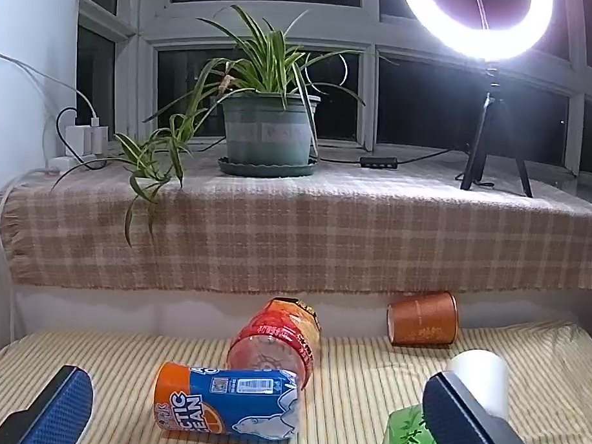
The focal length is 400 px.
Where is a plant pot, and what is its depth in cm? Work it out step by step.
Position in the image: (268, 126)
Opposite edges: (225, 129), (311, 129)
Size in the image = 311 - 225 = 86 px
True size ≈ 12.4 cm
Distance = focal length · true size / size in the image = 400 · 12.4 / 86 = 57.7 cm
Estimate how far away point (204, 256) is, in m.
0.488
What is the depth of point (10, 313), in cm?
50.1
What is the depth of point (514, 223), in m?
0.467
